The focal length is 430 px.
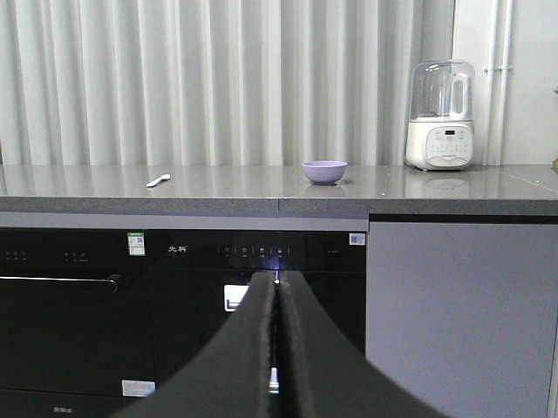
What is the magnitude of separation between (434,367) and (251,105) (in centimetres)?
110.4

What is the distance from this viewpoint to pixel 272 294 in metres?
0.100

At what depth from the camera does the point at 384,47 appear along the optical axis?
1.585m

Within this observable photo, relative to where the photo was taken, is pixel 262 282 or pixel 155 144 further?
pixel 155 144

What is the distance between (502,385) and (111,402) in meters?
1.081

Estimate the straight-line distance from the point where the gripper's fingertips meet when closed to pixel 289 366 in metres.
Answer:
0.035

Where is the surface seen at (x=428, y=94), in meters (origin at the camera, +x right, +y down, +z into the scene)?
(0.519, -0.351, 1.501)

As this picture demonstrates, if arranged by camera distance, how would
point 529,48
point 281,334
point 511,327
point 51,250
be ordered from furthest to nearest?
point 529,48, point 51,250, point 511,327, point 281,334

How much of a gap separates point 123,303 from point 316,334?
4.011ft

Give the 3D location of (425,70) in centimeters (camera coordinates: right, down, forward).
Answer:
(50.1, -42.8, 147.8)

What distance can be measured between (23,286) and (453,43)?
1.603 m

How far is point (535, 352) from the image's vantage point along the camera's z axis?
1.092 metres

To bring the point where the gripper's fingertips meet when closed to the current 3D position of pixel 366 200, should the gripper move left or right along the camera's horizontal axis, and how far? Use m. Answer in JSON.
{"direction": "right", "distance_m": 0.214}

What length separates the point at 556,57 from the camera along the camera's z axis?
1.500 meters

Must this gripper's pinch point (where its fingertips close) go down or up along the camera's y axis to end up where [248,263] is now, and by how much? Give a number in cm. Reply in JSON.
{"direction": "down", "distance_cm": 14.9}

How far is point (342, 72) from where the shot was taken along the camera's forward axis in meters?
1.599

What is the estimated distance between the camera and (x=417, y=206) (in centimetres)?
103.8

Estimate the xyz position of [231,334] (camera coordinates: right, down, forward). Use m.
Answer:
(-0.009, 0.027, 0.084)

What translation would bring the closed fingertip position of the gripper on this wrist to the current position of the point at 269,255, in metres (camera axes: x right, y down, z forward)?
(-0.023, 0.127, 0.999)

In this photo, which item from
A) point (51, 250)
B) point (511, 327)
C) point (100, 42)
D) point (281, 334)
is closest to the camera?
point (281, 334)

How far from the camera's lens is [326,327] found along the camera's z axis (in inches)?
3.44

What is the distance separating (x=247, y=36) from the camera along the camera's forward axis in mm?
1628

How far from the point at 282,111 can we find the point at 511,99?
82.0 cm

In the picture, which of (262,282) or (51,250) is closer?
(262,282)

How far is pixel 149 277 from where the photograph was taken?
117.1 centimetres

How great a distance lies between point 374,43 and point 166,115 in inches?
33.99

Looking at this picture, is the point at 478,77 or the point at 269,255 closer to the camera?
the point at 269,255
